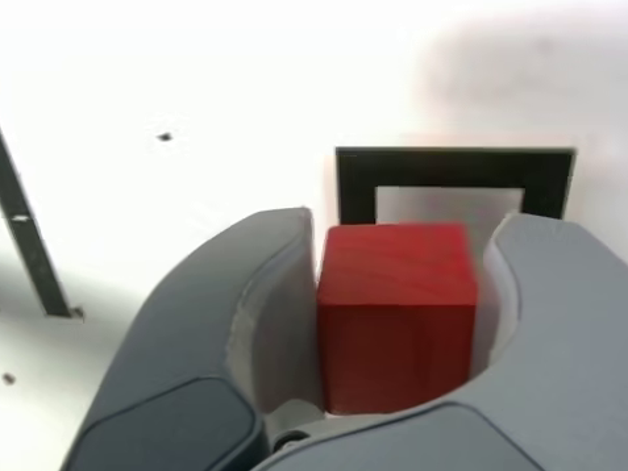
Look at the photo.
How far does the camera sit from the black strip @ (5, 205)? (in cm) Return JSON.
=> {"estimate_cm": 28}
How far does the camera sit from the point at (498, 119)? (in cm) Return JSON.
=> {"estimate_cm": 21}
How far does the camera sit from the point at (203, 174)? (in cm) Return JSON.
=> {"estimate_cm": 25}
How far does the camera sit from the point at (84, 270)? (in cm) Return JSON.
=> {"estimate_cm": 29}
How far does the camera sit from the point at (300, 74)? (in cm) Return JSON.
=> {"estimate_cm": 21}
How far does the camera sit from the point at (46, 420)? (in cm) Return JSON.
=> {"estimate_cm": 37}
